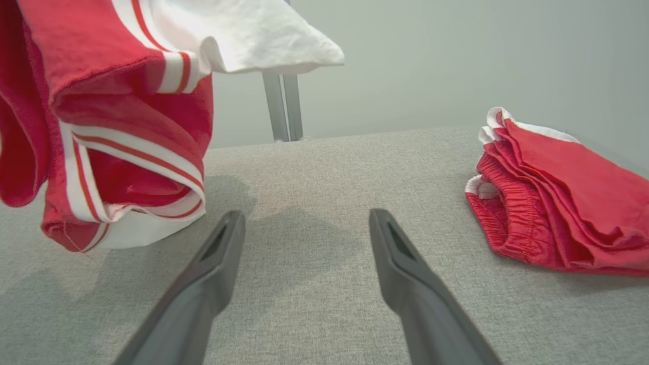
Question: Order the garment at pixel (112,124) and point (604,86) by distance to the camera: which is closest?
Answer: The garment at pixel (112,124)

Question: Report the depth value at point (457,317). No need to be exact.
Answer: Roughly 3 inches

Question: Depth of point (181,73) from the viewer? No need to be exact.
Answer: Roughly 6 inches

Question: What's the depth of point (580,116) in this frame? No need to be exact.
Answer: Roughly 31 inches

Question: What is the depth value of point (21,327)? No need to be exact.
Answer: Roughly 8 inches

